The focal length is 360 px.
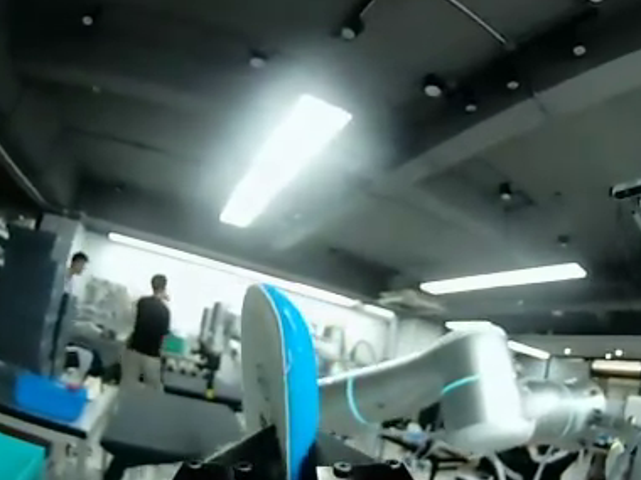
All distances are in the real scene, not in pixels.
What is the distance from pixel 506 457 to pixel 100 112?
182.35 inches

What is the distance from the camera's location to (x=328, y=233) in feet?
15.030

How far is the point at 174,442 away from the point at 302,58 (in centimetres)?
229.1

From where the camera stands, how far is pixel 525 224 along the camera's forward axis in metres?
3.222

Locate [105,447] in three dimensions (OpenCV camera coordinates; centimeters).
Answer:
(-78.3, 72.5, 95.8)

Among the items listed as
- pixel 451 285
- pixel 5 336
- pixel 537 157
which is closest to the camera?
pixel 5 336

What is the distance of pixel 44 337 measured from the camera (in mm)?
1322

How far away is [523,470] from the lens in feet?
6.415

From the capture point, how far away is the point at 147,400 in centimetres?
181.6

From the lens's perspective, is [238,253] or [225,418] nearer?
[225,418]

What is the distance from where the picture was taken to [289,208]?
395.7cm

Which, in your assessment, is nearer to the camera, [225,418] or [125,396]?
[125,396]

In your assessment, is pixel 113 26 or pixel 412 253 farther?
pixel 412 253

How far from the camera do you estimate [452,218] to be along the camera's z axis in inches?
130.23

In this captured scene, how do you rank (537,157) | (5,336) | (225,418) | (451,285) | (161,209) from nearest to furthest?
(5,336) → (225,418) → (537,157) → (451,285) → (161,209)

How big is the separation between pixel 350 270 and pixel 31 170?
4763 mm

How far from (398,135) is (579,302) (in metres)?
4.024

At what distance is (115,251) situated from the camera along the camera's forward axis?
469.0 cm

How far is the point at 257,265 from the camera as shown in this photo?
4914 millimetres

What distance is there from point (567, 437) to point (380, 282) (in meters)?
4.796

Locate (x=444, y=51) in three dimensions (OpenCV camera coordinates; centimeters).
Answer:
(75.1, -116.7, 185.4)

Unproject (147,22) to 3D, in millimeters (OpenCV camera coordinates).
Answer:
(-1091, -1537, 1879)

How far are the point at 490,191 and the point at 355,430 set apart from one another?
9.613ft
